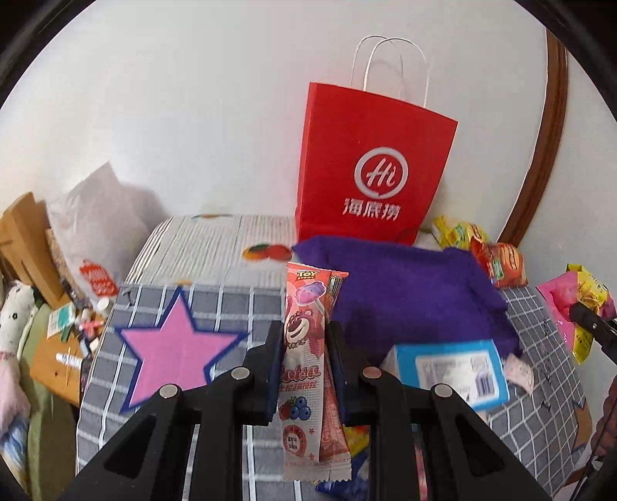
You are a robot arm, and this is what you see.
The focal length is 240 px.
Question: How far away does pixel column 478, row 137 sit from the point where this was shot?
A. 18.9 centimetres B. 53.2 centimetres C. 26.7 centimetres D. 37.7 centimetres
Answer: D. 37.7 centimetres

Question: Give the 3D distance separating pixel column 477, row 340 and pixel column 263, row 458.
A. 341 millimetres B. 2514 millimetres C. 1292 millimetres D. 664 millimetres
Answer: A. 341 millimetres

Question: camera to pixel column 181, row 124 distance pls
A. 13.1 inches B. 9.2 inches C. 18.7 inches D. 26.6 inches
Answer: A. 13.1 inches

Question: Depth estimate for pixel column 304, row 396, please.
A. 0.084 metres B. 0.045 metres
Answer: A. 0.084 metres

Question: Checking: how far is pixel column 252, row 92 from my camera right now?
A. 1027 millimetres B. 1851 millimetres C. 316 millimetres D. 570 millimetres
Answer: C. 316 millimetres

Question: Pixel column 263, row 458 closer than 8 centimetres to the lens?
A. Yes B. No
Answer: B. No

